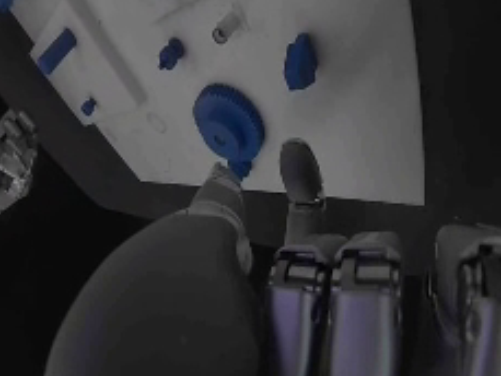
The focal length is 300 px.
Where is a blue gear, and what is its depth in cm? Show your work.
Location: (226, 119)
Edge pixels: (210, 148), (253, 105)
Size in the image = √((253 − 210)² + (148 − 105)²) = 61 px
Physical size ≈ 4.8 cm
Depth = focal length × physical size ÷ size in the image = 300 × 4.8 ÷ 61 = 23.6 cm
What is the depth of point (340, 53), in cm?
15.5
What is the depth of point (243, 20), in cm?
16.8
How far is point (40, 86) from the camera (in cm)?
38.6
